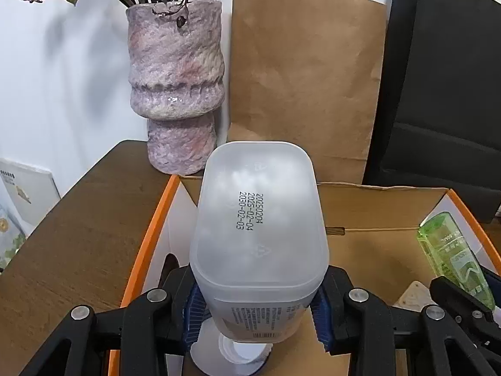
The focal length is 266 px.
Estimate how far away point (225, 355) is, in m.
0.16
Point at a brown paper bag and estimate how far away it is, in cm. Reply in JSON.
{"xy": [301, 75], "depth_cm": 30.8}
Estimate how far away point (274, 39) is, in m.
0.30
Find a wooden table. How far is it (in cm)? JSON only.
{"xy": [57, 248], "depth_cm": 23.7}
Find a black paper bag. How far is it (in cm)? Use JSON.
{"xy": [461, 75], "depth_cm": 22.5}
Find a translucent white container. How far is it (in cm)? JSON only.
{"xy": [259, 213], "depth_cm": 7.8}
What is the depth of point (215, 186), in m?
0.09
